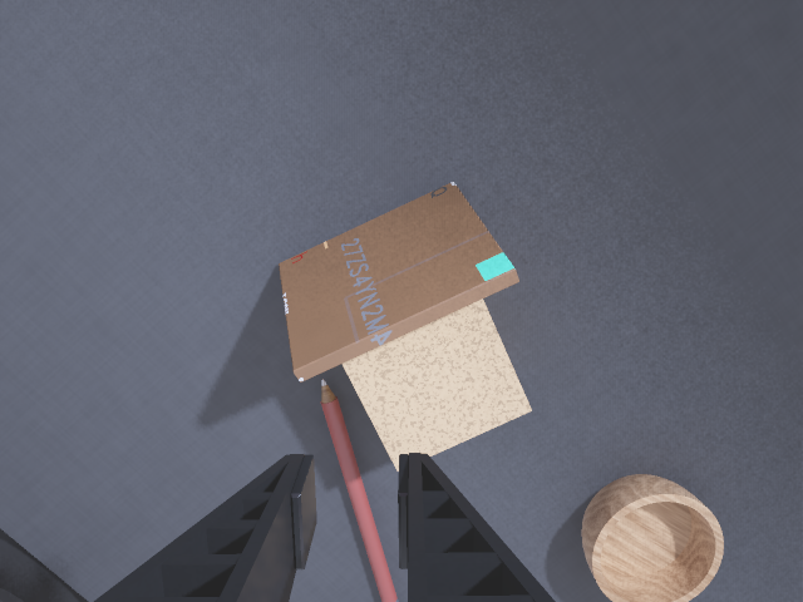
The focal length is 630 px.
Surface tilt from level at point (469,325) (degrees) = 0 degrees
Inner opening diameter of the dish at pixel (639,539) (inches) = 2.2 inches
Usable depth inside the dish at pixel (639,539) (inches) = 0.8 inches
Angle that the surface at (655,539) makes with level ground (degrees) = 0 degrees
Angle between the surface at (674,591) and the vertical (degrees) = 2 degrees
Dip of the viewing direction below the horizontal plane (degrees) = 76 degrees
